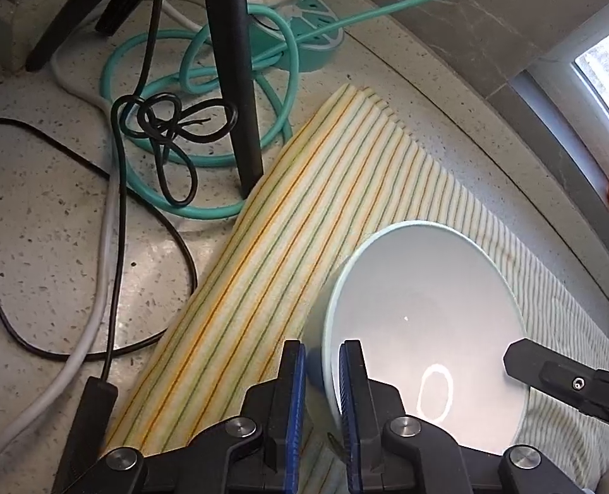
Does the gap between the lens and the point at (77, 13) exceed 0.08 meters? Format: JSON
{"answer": true}
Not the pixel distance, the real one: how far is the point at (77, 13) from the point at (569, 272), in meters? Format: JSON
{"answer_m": 0.606}
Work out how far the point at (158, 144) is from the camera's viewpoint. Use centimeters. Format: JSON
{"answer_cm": 17.2}
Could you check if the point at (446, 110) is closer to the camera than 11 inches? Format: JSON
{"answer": false}
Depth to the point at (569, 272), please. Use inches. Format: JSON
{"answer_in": 18.1}
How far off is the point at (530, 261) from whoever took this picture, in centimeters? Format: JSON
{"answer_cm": 34.0}
